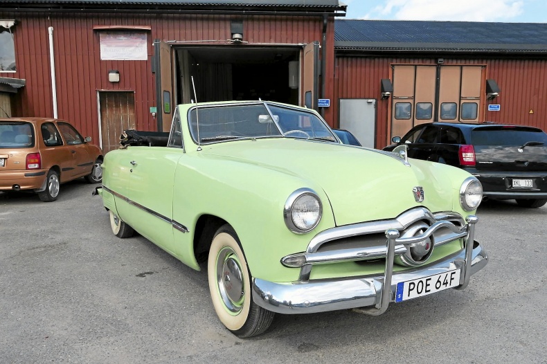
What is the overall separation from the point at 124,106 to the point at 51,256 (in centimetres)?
954

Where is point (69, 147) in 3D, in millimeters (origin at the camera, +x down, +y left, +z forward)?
(-701, 4088, 8602)

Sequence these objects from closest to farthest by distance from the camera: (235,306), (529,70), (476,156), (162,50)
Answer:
(235,306)
(476,156)
(162,50)
(529,70)

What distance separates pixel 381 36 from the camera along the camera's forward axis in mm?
16062

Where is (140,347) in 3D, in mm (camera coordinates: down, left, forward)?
(1019, 823, 2648)

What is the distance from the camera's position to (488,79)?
1501 centimetres

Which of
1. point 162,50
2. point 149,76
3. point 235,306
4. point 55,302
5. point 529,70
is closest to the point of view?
point 235,306

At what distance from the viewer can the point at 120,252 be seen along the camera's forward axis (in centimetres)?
465

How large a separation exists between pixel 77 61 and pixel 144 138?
881 cm

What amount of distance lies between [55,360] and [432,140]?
6.75 metres

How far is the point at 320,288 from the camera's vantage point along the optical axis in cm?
227

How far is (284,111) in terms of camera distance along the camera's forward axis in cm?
411

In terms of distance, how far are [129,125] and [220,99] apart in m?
8.41

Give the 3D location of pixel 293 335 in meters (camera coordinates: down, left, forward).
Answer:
(1.00, -0.13, 2.78)

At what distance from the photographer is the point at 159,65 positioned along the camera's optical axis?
1004cm

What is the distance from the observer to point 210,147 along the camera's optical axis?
138 inches

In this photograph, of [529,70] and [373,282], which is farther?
[529,70]

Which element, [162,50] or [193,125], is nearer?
[193,125]

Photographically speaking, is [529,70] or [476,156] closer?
[476,156]

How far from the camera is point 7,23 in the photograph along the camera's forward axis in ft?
40.7

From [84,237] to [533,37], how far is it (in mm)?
18816

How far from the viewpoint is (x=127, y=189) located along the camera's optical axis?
4336mm

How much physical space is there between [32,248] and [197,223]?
108 inches
